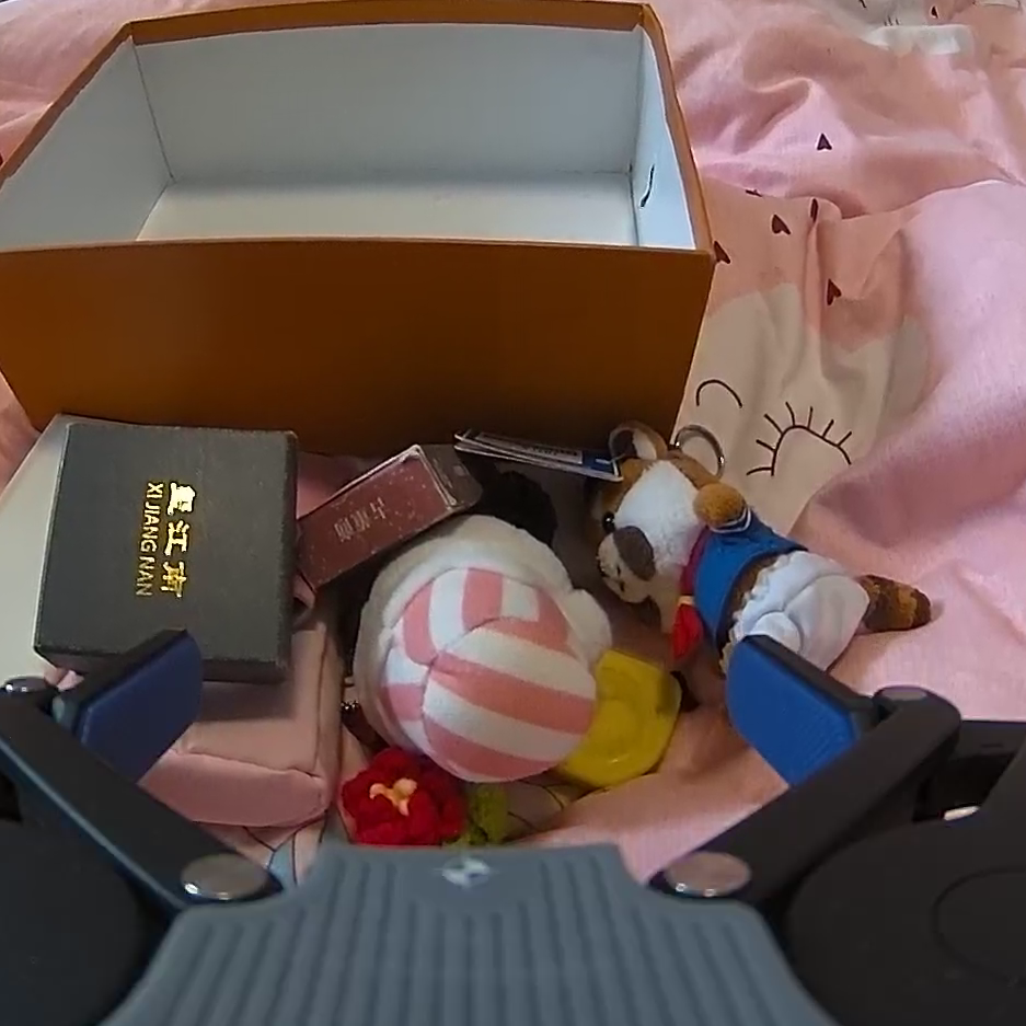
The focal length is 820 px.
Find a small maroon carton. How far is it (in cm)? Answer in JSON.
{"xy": [390, 513], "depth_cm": 26.0}
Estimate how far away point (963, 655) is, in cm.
21.6
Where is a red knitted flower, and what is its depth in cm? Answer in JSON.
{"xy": [401, 808], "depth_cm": 21.9}
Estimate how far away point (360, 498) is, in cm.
26.2
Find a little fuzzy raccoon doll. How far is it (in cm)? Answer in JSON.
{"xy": [713, 562], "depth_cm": 25.9}
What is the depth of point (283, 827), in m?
0.24
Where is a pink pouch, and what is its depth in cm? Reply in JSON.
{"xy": [264, 759], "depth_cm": 22.4}
